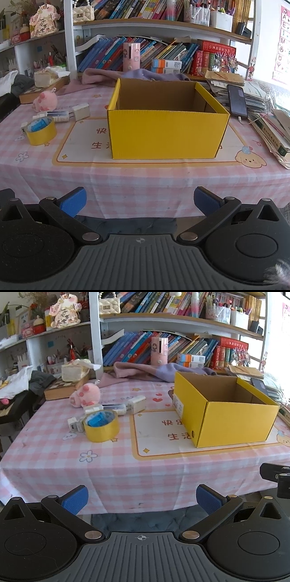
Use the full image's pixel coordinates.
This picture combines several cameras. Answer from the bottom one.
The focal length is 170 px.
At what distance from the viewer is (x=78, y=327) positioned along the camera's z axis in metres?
0.825

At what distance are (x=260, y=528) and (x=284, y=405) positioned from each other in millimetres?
738

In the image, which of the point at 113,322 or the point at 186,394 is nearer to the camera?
the point at 186,394

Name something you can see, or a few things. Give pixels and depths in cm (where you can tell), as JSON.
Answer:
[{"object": "small white blocks", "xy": [74, 425], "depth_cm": 41.3}, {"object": "tape roll", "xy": [101, 426]}]

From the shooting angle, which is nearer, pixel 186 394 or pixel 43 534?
pixel 43 534

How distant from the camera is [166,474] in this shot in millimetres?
337

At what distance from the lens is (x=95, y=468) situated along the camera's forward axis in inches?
12.58

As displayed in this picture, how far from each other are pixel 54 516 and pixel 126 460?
26.8cm

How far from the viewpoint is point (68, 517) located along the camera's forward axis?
68mm

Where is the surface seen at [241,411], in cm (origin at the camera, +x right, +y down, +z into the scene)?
(20.8, -5.8, 31.5)

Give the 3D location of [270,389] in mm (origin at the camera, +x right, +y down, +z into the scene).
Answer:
(612, -244, 621)

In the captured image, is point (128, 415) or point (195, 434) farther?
point (128, 415)

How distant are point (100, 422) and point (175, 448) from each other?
0.194 m

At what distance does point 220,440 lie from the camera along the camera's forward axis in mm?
362

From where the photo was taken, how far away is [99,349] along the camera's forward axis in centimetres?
69.2

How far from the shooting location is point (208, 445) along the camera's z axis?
0.367 metres

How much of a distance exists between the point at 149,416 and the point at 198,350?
0.601 m

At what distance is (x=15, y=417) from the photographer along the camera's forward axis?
1.739ft
